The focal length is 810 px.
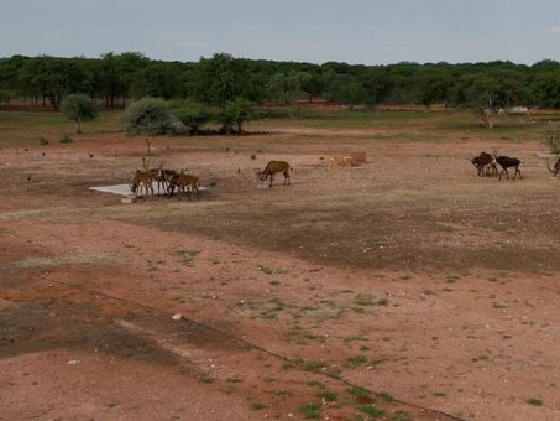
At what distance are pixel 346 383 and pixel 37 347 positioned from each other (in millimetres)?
4327

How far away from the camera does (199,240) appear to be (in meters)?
18.4

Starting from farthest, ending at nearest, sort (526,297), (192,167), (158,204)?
(192,167)
(158,204)
(526,297)

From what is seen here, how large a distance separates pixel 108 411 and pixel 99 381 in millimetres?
953

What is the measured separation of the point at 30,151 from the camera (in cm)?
4355

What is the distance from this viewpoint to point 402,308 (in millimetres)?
12816

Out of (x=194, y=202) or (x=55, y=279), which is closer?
(x=55, y=279)

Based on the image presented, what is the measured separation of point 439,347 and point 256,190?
17.1 meters

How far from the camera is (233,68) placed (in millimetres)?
74202

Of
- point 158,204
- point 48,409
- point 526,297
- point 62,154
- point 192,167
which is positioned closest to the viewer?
point 48,409

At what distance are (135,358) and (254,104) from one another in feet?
178

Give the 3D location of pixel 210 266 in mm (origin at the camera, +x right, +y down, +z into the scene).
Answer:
(-1356, 1101, 15788)

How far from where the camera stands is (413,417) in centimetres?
860

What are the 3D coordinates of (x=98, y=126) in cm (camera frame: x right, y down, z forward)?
(-1555, -714, 6865)

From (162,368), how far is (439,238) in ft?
32.2

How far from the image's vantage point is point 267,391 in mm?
9329

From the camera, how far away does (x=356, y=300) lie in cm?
1331

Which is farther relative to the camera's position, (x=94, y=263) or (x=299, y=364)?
(x=94, y=263)

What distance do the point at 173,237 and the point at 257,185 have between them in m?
10.3

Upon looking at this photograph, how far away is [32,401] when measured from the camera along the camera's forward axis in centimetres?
907

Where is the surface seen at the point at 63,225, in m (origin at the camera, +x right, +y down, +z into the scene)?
(-5.45, 0.39, 20.17)

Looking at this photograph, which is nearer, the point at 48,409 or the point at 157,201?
the point at 48,409

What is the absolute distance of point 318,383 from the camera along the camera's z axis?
31.4 feet
